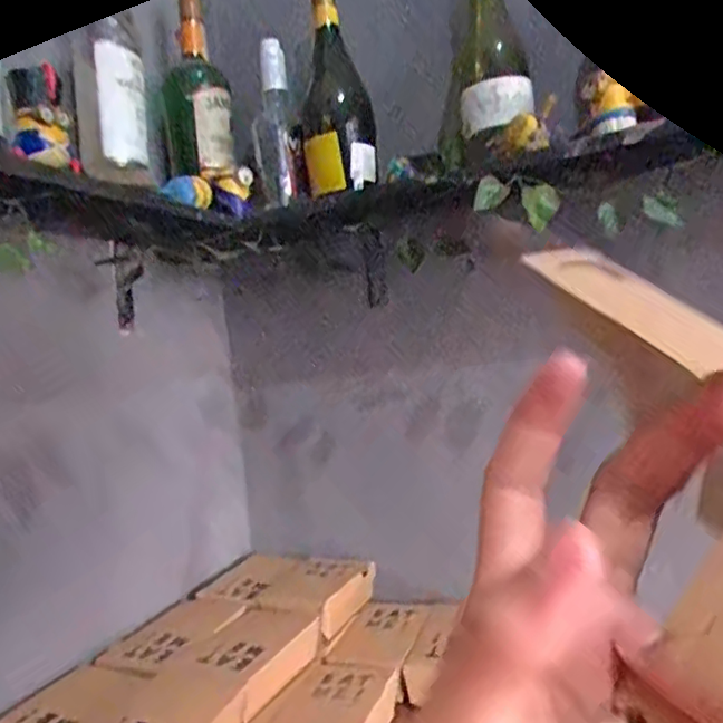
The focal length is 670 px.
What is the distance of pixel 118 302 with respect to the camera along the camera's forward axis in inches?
28.55

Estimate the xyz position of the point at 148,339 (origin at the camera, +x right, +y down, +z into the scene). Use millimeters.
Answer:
(-259, -27, 813)

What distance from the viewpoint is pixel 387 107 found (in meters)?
0.78

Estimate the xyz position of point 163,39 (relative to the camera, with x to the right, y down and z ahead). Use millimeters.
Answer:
(-235, -382, 792)

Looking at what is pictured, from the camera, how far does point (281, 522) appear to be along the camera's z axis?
3.185ft

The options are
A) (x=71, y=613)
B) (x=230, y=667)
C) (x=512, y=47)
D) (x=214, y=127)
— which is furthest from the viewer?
(x=71, y=613)

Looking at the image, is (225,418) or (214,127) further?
(225,418)

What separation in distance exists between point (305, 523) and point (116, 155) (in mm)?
566

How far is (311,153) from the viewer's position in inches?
30.88

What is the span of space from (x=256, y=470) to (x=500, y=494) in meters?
0.83

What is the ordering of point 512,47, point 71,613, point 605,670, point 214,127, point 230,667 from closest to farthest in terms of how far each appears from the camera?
point 605,670 < point 230,667 < point 512,47 < point 214,127 < point 71,613

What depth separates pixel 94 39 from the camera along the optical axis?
63.5cm

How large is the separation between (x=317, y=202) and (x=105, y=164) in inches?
9.90

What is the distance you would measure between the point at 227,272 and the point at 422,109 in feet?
1.02

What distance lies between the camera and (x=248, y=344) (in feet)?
2.95

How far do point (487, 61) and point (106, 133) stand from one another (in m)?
0.43

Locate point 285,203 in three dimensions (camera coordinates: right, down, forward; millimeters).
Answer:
(-92, -191, 805)

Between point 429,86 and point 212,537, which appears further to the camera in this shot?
point 212,537

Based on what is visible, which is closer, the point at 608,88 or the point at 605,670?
the point at 605,670

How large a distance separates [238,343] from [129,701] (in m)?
0.45

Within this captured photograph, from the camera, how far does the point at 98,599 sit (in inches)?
37.63

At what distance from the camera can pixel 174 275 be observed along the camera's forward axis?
0.77 m

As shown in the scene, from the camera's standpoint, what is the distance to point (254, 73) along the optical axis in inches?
30.82
